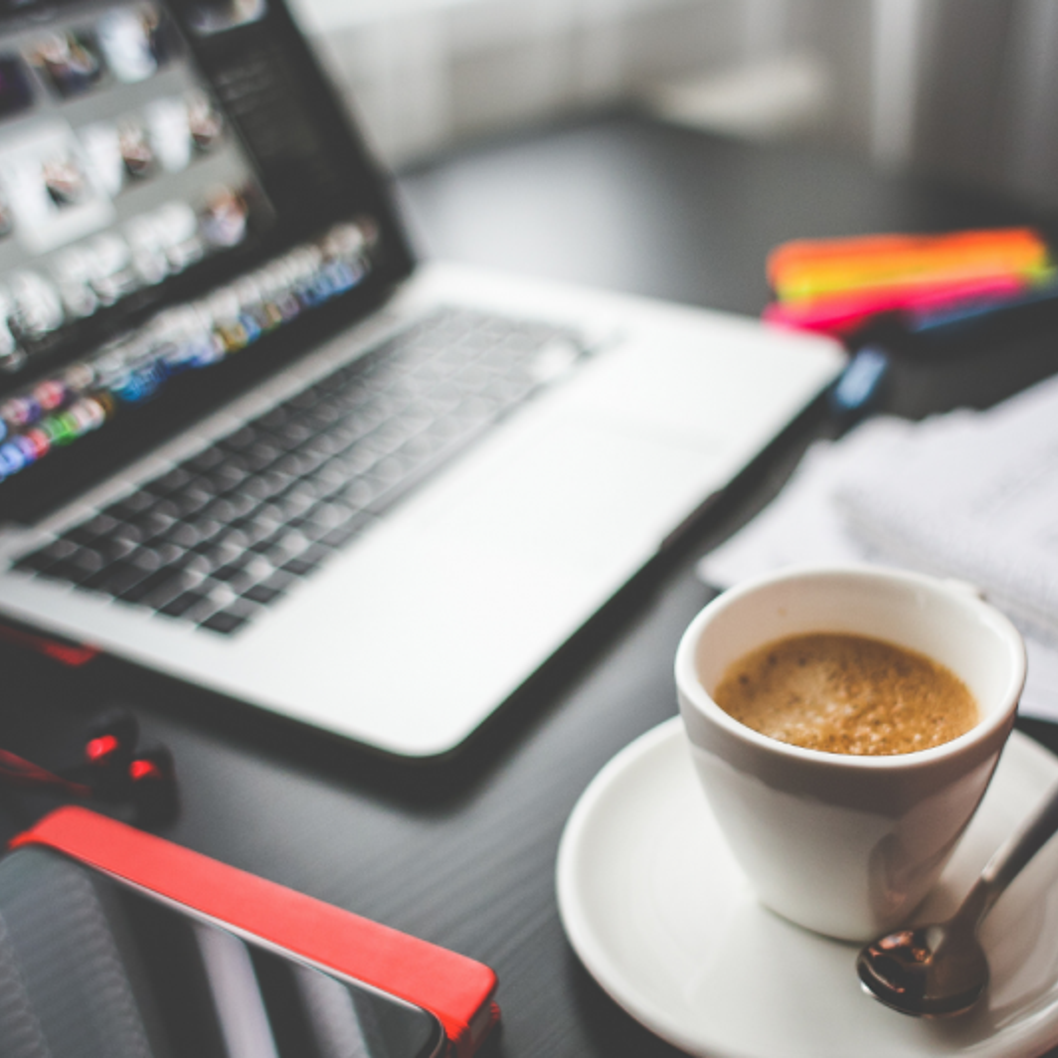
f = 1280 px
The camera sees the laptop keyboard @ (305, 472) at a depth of 19.6in.
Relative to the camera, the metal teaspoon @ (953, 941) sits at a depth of 12.4in.
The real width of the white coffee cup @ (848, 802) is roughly 3.5in.
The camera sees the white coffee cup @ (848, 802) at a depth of 11.5in.
